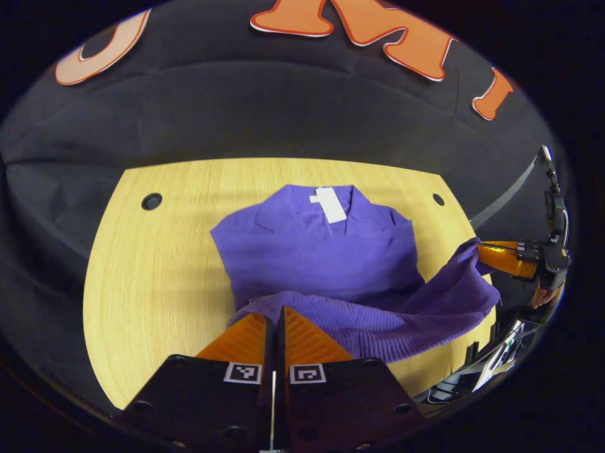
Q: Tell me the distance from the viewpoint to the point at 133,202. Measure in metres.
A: Around 0.362 metres
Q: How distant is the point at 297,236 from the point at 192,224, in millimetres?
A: Around 221 millimetres
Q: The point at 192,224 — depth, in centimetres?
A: Around 37.1 centimetres
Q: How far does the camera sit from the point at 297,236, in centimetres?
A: Around 40.4 centimetres
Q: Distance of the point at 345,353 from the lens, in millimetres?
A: Around 81 millimetres
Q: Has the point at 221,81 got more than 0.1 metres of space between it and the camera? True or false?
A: True
